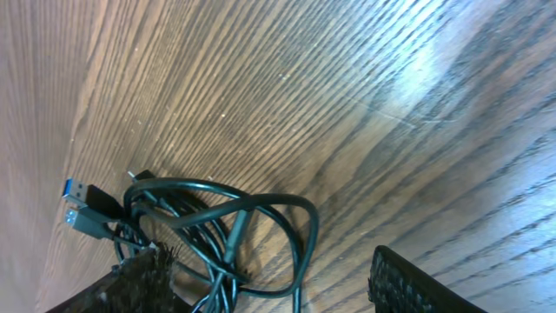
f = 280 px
depth check: the spot at pixel (376, 140) beyond the spot at pixel (129, 228)?
Options: No | Yes
-> No
Where along the depth axis is the spot at pixel (241, 106), counting from the camera?
Options: 143 mm | 284 mm | 72 mm | 36 mm
-> 143 mm
Need the farther of the spot at pixel (72, 263) and the spot at pixel (57, 38) from the camera.
Options: the spot at pixel (72, 263) | the spot at pixel (57, 38)
-> the spot at pixel (72, 263)
